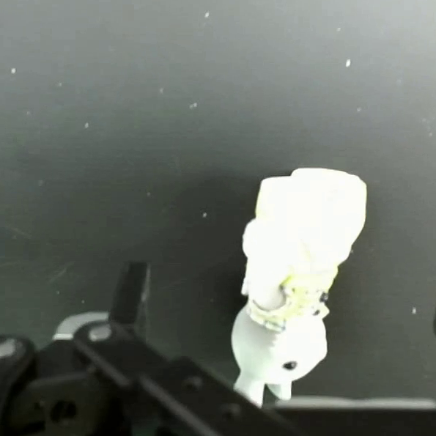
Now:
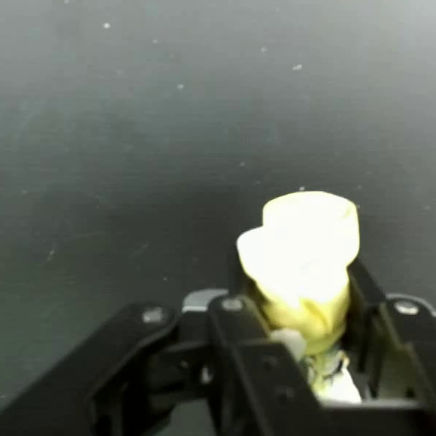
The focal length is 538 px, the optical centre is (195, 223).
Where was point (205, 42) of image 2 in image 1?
[106, 84]
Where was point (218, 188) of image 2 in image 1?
[128, 217]
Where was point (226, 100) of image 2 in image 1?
[129, 136]
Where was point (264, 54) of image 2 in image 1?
[162, 94]
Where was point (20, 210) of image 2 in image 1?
out of view
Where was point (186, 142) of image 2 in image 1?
[95, 175]
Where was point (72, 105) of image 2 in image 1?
out of view
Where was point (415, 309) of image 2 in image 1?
on the gripper
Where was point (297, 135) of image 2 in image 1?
[197, 166]
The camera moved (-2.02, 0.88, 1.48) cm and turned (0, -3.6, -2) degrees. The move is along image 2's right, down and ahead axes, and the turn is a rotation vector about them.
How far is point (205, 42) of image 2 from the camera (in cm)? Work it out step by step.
Match in image 1: (106, 84)
Lens distortion: small
Corrected for the turn = (106, 84) rotated by (0, 3.6, 2) degrees = (145, 83)
Disparity in x = 145 - 205 = -60 px
Pixels from centre = 145 - 195 = -50 px
Depth = (focal length × move right - pixels from centre × move ahead) / disparity = (538 × (-2.02) - (-50) × 1.48) / (-60) = (-1086.76 - (-74)) / (-60) = -1012.76 / (-60) = 16.9 cm
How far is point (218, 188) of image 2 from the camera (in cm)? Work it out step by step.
Match in image 1: (128, 217)
Lens distortion: small
Corrected for the turn = (128, 217) rotated by (0, 3.6, 2) degrees = (162, 215)
Disparity in x = 162 - 218 = -56 px
Pixels from centre = 162 - 195 = -33 px
Depth = (focal length × move right - pixels from centre × move ahead) / disparity = (538 × (-2.02) - (-33) × 1.48) / (-56) = (-1086.76 - (-48.84)) / (-56) = -1037.92 / (-56) = 18.5 cm
